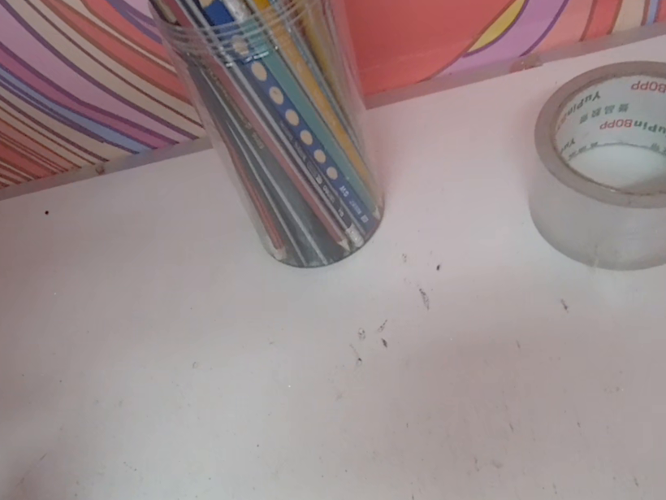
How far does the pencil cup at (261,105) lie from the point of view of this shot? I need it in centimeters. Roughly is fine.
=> Around 27 cm.
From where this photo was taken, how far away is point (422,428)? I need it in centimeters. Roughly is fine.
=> Around 27 cm.
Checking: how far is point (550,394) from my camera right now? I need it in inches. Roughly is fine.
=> Around 10 in.
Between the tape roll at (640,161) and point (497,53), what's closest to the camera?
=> The tape roll at (640,161).
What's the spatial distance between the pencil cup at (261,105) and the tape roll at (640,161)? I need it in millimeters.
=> Around 227 mm.
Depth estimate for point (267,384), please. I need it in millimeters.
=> Around 304 mm.
